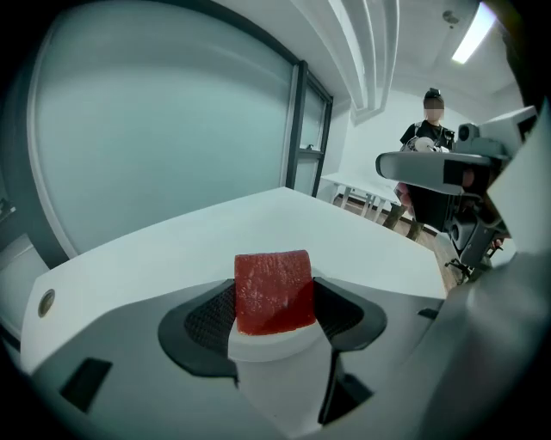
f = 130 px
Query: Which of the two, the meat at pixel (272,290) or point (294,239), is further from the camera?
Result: Point (294,239) is deeper.
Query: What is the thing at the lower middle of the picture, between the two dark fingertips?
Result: It is a dark red, block-shaped piece that looks like a chunk of meat.
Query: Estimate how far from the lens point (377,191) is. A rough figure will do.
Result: Close to 32 inches.
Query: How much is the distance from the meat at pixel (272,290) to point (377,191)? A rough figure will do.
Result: It comes to 43 inches.
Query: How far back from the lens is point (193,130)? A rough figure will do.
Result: I'd estimate 19 inches.
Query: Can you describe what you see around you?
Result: I see a white table in a bright room, with a large frosted panel in a dark frame behind it. My gripper is at the bottom of the view with a red block between its fingers. On the right there is robotic equipment, and a person in dark clothes is standing in the background.
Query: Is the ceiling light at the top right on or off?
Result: The ceiling light is on.
